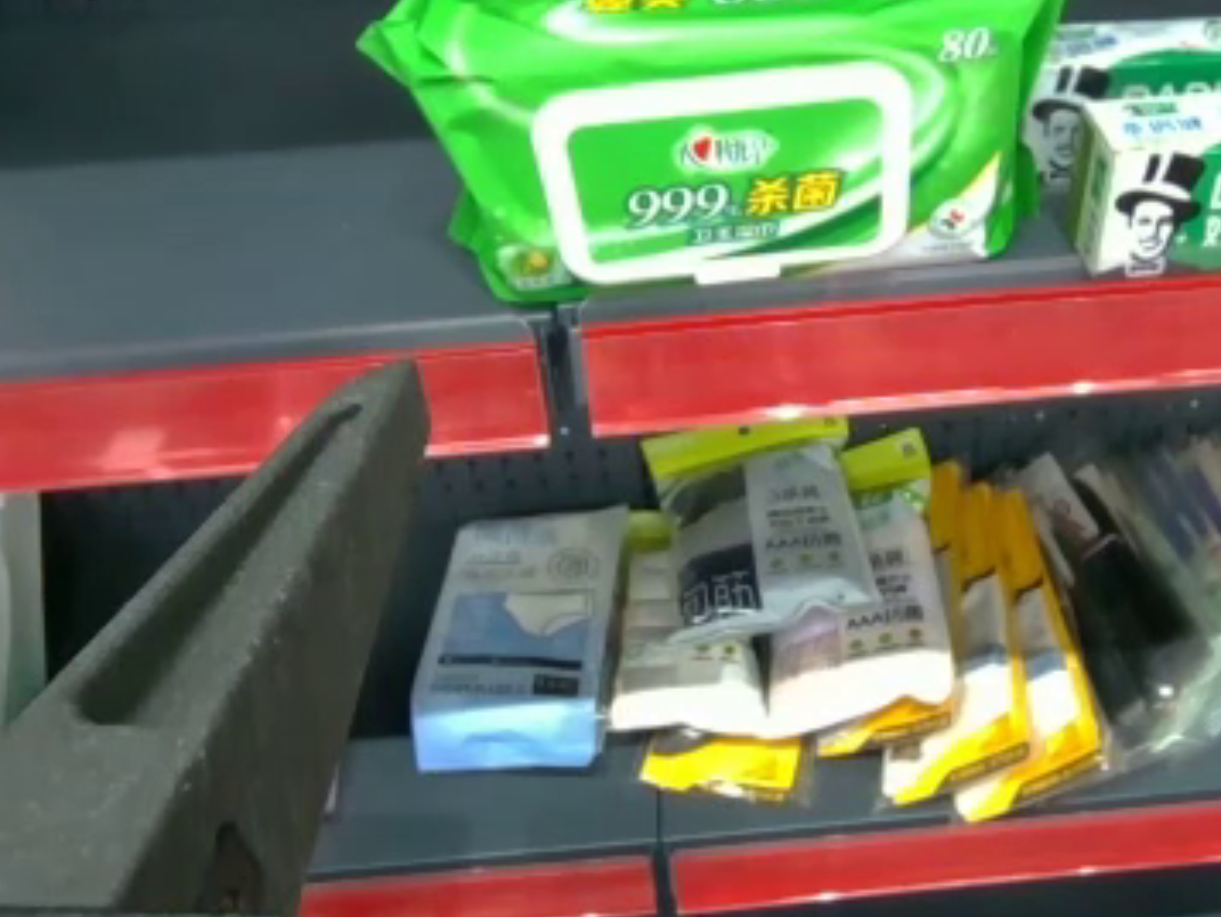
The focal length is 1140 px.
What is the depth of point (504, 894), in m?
0.690
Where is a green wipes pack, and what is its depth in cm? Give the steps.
Pixel: (723, 111)
Edge pixels: (440, 133), (1029, 84)
Span in the image = √((1029 − 440)² + (133 − 84)²) = 591 px
Real span ≈ 18.0 cm
Depth = focal length × real span ÷ span in the image = 1140 × 18.0 ÷ 591 = 34.7 cm
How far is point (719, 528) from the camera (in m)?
0.745
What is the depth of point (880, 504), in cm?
77.4
